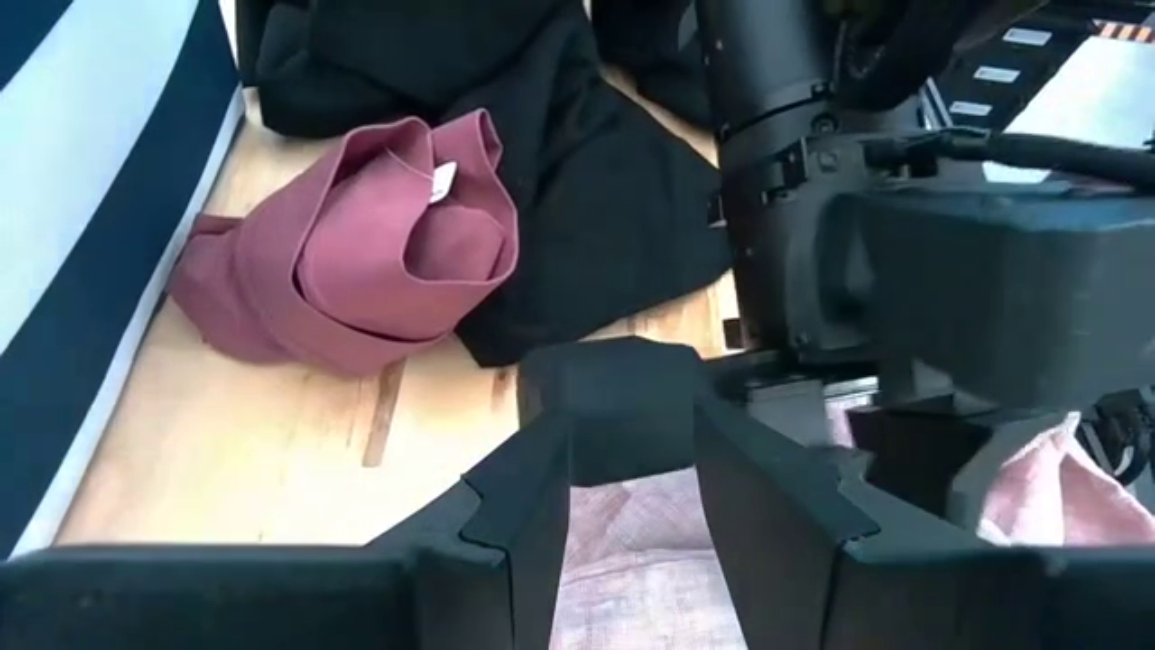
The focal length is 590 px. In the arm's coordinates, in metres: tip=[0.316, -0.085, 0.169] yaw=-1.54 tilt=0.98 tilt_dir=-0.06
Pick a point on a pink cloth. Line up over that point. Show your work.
Pink cloth: pixel (643, 598)
Where the gripper would land: (550, 612)
Offset right in the image ≈ 0.040 m
Offset up in the image ≈ 0.006 m
Image right, in the arm's axes = (cos(yaw), sin(yaw)) = (cos(-1.54), sin(-1.54)) = (0.031, -1.000)
Image up, in the arm's axes = (-sin(yaw), cos(yaw)) = (1.000, 0.031)
Move = offset right × image right + offset up × image up = 0.040 × (0.031, -1.000) + 0.006 × (1.000, 0.031) = (0.007, -0.040) m
Target = tip + move = (0.316, -0.085) + (0.007, -0.040) = (0.323, -0.125) m
Length of the move = √(0.007² + (-0.040)²) = 0.041 m
Lined up before moving (within 0.02 m)? 0.041 ≥ 0.02, so no
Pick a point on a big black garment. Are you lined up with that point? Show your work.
Big black garment: pixel (358, 62)
Where the gripper would land: (550, 612)
Offset right in the image ≈ -0.138 m
Offset up in the image ≈ 0.301 m
Image right, in the arm's axes = (cos(yaw), sin(yaw)) = (cos(-1.54), sin(-1.54)) = (0.031, -1.000)
Image up, in the arm's axes = (-sin(yaw), cos(yaw)) = (1.000, 0.031)
Move = offset right × image right + offset up × image up = -0.138 × (0.031, -1.000) + 0.301 × (1.000, 0.031) = (0.297, 0.147) m
Target = tip + move = (0.316, -0.085) + (0.297, 0.147) = (0.613, 0.062) m
Length of the move = √(0.297² + 0.147²) = 0.331 m
Lined up (within 0.02 m)? 0.331 ≥ 0.02, so no
